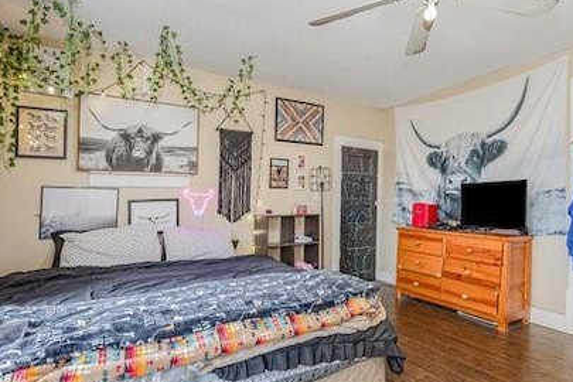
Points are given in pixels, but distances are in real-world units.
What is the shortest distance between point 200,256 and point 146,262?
41cm

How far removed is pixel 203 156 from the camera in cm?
395

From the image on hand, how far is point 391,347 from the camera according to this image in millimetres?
2084

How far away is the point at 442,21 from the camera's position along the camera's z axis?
261cm

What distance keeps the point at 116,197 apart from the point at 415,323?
296 centimetres

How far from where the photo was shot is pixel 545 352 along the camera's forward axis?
8.51 feet

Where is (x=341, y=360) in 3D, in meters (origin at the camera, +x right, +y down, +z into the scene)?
(0.30, 0.88, 1.90)

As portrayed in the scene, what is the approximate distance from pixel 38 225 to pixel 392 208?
3810 mm

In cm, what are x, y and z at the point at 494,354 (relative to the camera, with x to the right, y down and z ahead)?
(157, 123, 260)

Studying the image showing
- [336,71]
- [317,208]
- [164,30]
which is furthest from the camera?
[317,208]

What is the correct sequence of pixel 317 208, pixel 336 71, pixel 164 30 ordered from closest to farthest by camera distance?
1. pixel 164 30
2. pixel 336 71
3. pixel 317 208

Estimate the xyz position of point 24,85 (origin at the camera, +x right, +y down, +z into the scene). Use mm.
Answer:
(-1990, -813, 3130)

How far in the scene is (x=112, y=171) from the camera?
3547 millimetres

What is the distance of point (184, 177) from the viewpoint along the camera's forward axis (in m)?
3.85

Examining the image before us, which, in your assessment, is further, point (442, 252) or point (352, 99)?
point (352, 99)

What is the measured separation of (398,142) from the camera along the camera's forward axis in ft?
15.8

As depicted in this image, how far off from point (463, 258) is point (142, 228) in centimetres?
292

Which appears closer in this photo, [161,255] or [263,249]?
[161,255]

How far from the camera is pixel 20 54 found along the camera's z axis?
3.10m

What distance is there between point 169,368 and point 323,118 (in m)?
3.67

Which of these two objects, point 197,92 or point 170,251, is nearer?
point 170,251

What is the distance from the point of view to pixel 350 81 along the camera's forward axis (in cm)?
402

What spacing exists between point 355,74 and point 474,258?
2.17 m
